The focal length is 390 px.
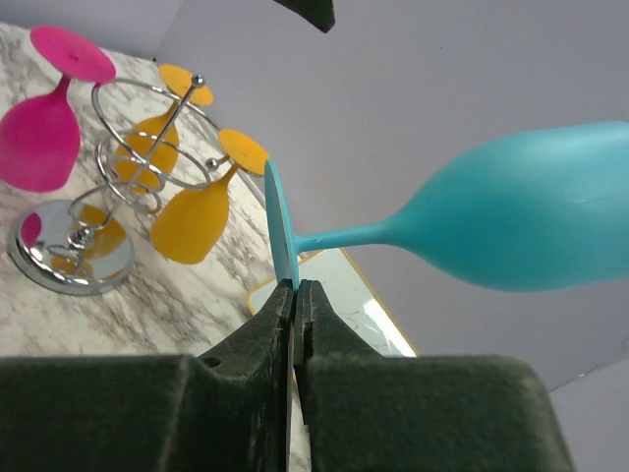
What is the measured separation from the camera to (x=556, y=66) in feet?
2.082

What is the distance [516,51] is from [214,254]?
634 millimetres

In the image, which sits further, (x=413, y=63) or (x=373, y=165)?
(x=373, y=165)

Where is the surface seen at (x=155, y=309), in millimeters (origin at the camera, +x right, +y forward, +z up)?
(-228, 548, -101)

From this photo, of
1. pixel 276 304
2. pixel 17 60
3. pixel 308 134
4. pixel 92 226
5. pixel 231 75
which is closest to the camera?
pixel 276 304

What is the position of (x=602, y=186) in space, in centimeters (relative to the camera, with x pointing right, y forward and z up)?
(11.2, 14.9, 2.0)

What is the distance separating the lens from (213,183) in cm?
46.8

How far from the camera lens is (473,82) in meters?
0.696

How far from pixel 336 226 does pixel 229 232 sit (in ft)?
0.807

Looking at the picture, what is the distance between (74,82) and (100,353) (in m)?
0.547

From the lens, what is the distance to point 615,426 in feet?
1.821

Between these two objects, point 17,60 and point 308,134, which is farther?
point 308,134

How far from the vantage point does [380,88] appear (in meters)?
0.776

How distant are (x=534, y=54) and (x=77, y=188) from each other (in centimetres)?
77.1

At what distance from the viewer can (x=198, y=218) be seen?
1.532 ft

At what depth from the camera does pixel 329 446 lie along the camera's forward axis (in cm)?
3.0

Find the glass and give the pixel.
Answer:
(511, 221)

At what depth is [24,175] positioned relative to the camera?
16.66 inches
